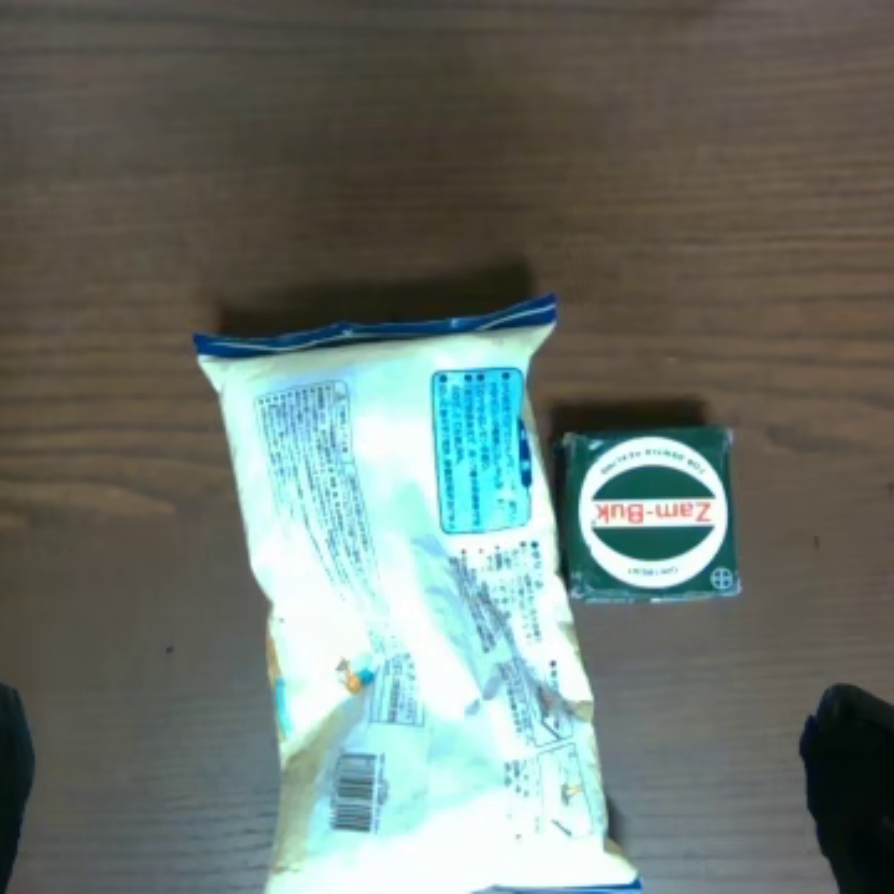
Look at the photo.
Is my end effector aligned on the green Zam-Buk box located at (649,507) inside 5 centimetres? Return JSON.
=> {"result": false}
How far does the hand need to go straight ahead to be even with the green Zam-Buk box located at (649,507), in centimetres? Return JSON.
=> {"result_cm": 18.7}
